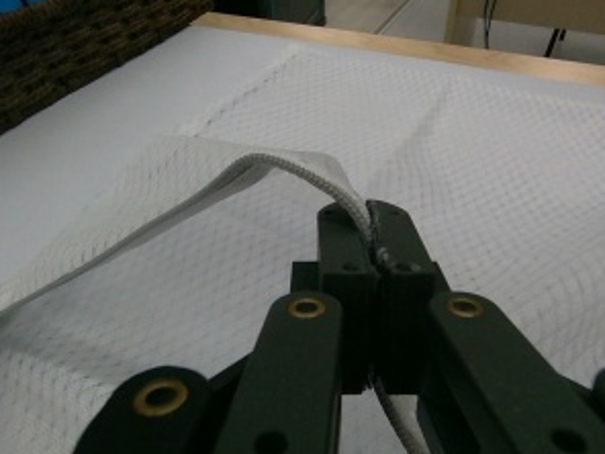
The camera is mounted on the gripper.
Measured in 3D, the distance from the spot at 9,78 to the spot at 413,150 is 260 mm.
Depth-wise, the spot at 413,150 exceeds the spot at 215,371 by 89 mm.
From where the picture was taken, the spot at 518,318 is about 171 mm away.
